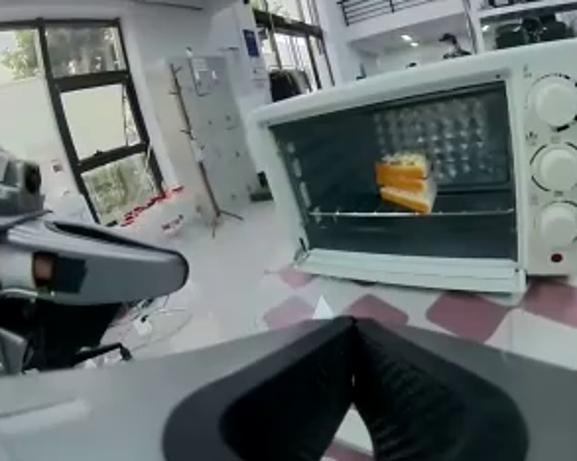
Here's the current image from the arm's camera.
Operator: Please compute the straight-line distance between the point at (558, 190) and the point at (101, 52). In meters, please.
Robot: The point at (101, 52) lies at a distance from the point at (558, 190) of about 4.000 m.
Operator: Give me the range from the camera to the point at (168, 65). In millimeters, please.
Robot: The estimated depth of the point at (168, 65) from the camera is 2718 mm.
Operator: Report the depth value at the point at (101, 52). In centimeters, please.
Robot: The point at (101, 52) sits 279.7 cm from the camera.
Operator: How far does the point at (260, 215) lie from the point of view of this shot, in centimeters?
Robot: Along the camera's viewing axis, the point at (260, 215) is 317.6 cm out.
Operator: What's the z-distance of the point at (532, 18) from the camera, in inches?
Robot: The camera sees the point at (532, 18) at a depth of 61.1 in.
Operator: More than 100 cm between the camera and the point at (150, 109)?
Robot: Yes.
